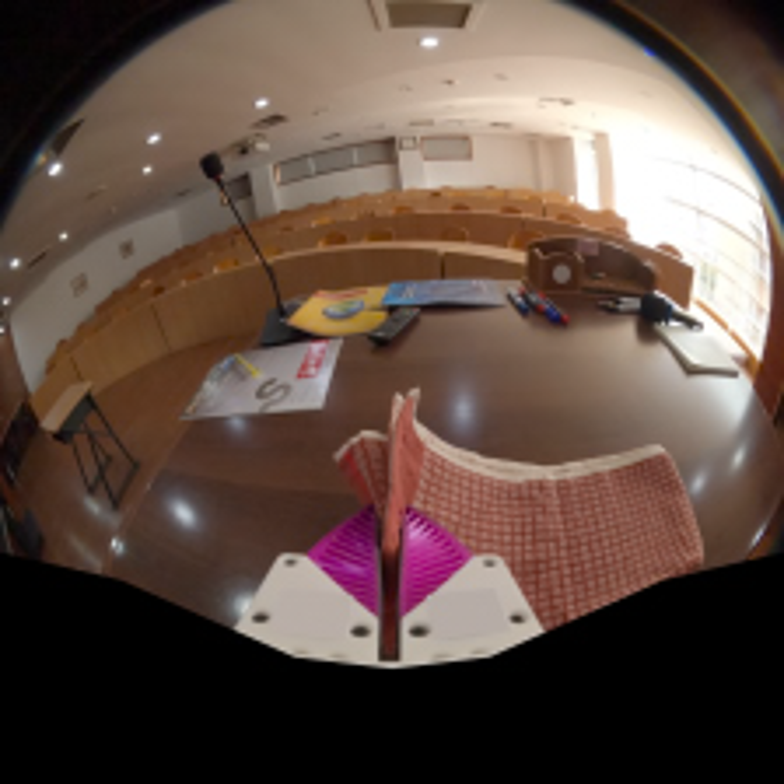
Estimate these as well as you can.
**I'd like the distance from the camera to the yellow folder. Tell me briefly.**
0.645 m or so.

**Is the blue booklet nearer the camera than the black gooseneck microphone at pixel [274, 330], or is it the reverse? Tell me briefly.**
Going with the black gooseneck microphone.

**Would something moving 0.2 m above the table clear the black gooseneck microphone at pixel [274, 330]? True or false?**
False.

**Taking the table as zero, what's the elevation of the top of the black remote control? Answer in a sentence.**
It reaches 0.019 m.

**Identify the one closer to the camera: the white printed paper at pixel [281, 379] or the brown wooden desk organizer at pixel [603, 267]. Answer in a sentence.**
The nearer one is the white printed paper.

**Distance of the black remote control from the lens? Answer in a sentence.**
The black remote control sits about 0.600 m away.

